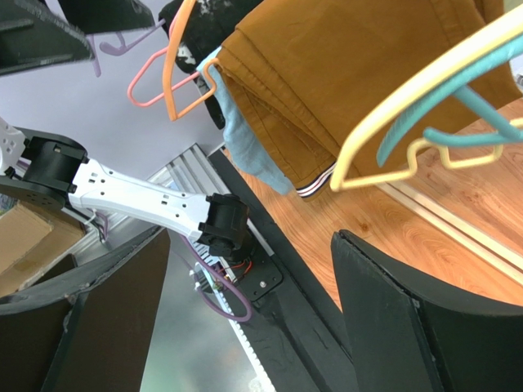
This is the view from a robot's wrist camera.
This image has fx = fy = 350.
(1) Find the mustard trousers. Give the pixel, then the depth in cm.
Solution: column 347, row 73, 36.1 centimetres
